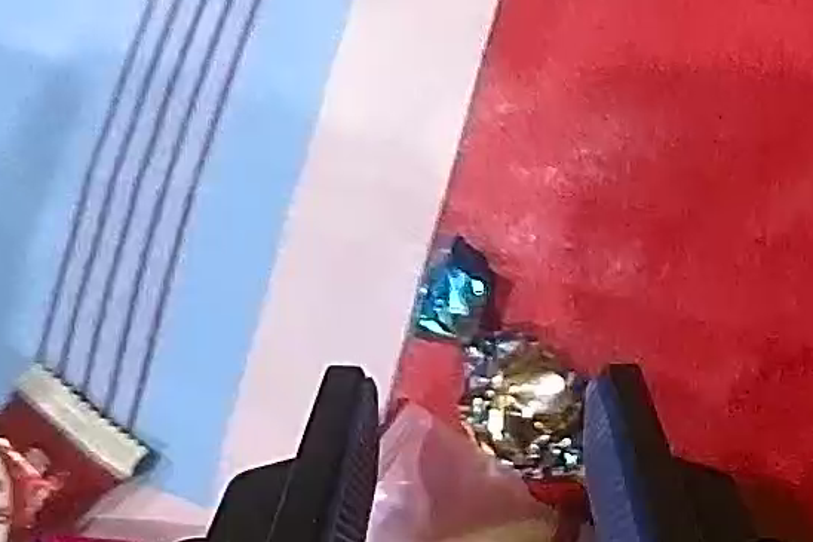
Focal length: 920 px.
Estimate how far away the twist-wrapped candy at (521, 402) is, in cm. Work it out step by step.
Actual span: about 2.6 cm
Edge pixels: (520, 474), (523, 333)
Span in the image = sqrt((523 - 520)^2 + (474 - 333)^2) = 141 px
Distance from the camera = focal length * actual span / span in the image = 920 * 2.6 / 141 = 17.0 cm
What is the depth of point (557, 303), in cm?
17.6
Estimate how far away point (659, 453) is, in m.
0.101
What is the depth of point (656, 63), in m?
0.185
